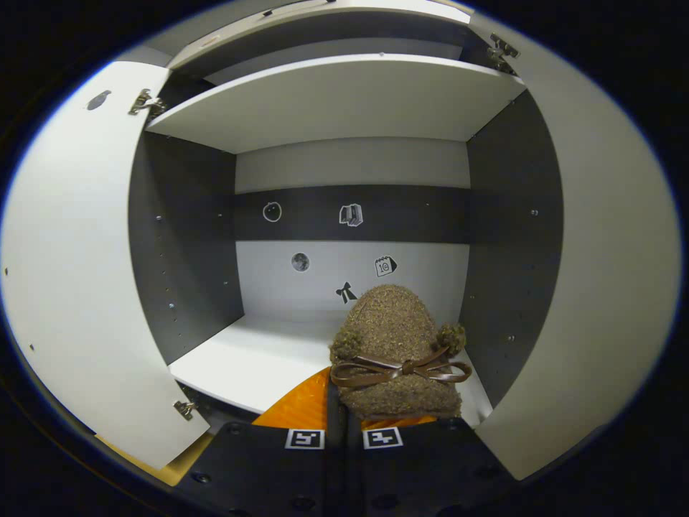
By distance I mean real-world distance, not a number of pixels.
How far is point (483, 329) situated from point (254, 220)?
19.74 inches

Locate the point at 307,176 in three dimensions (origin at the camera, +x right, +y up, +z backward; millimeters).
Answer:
(-74, 189, -432)

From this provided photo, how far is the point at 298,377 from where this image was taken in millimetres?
304

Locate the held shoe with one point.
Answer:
[394,345]

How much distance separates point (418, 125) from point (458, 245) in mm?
266

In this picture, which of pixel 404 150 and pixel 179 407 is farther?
pixel 404 150

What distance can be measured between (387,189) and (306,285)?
27.3cm

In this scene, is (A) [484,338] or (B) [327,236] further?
(B) [327,236]

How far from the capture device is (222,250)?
0.437 metres

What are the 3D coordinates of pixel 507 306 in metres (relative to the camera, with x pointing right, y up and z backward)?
(0.215, -0.071, -0.241)

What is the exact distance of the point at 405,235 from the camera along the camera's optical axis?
1.375 feet

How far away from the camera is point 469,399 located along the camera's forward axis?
0.228 metres

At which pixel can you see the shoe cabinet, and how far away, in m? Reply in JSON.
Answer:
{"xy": [345, 93], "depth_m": 0.231}

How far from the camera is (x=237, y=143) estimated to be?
38.1 centimetres

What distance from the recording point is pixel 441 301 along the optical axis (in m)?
0.426

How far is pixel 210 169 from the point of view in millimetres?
374

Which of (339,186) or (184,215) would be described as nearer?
(184,215)

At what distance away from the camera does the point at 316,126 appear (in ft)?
1.130

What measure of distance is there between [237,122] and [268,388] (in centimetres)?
47.7
